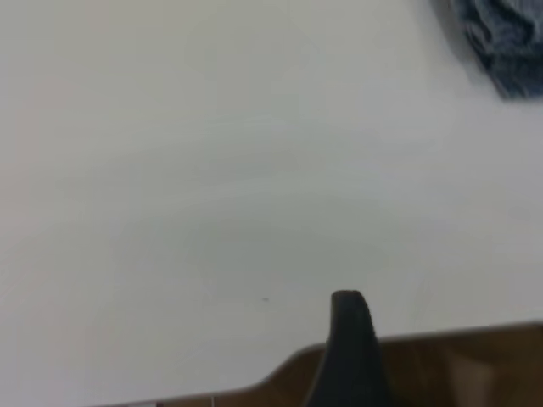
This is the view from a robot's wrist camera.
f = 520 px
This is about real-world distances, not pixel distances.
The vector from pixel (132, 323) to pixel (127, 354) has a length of 22mm.
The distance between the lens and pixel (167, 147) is 447mm.
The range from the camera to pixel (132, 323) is 372mm.
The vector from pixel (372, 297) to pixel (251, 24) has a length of 298mm.
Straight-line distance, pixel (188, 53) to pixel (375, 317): 301mm.
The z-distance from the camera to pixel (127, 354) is 361mm.
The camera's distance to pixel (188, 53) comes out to 498mm.
